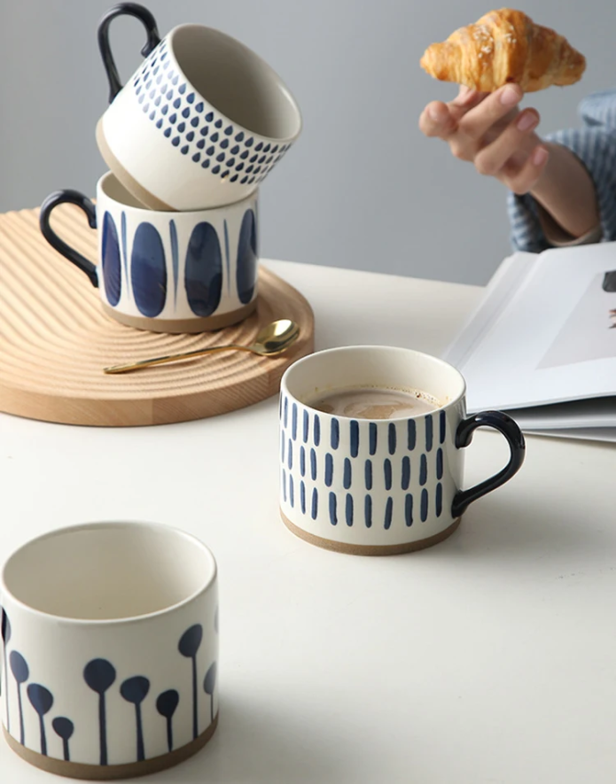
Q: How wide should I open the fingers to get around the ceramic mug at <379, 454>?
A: Probably around 9.8 centimeters.
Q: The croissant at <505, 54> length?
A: Approximately 11.0 centimeters.
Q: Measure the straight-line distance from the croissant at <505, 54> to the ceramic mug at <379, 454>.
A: Just about 43.5 centimeters.
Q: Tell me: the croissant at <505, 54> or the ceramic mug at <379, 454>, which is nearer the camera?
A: The ceramic mug, by the look of it.
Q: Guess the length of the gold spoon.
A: About 11.7 centimeters.
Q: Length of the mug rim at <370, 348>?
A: 8.9 centimeters end to end.
